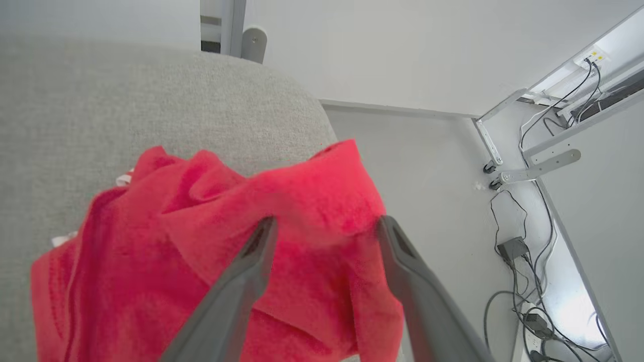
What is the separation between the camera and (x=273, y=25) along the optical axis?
1.588 ft

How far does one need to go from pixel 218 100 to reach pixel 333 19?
0.379 meters

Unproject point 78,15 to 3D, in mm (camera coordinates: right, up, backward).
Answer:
(-313, 213, -303)

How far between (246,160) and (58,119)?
152 mm

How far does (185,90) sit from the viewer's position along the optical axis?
0.810 ft

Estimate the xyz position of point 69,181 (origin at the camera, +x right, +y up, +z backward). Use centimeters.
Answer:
(-18.3, -0.1, -17.6)

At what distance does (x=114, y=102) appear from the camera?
0.219 m

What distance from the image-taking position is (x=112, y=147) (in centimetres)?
20.0

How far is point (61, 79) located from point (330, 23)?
17.99 inches

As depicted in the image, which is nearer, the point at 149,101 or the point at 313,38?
the point at 149,101

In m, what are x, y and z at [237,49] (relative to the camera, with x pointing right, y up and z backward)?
(-0.162, 0.258, -0.487)

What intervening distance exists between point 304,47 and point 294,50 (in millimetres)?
24

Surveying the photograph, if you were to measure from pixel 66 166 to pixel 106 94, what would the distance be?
0.080 m

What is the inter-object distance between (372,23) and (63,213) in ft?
1.947

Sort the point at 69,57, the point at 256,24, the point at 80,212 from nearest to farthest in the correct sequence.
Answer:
the point at 80,212 < the point at 69,57 < the point at 256,24

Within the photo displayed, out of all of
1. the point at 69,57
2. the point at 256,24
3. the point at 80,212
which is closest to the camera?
the point at 80,212

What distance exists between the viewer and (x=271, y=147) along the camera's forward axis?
256mm

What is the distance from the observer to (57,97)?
202mm

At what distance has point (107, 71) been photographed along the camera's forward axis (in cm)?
22.7

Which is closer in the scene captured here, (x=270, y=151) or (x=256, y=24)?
(x=270, y=151)

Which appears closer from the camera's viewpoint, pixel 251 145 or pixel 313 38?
pixel 251 145

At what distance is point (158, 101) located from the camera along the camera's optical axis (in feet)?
0.771

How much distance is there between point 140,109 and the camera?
226 millimetres
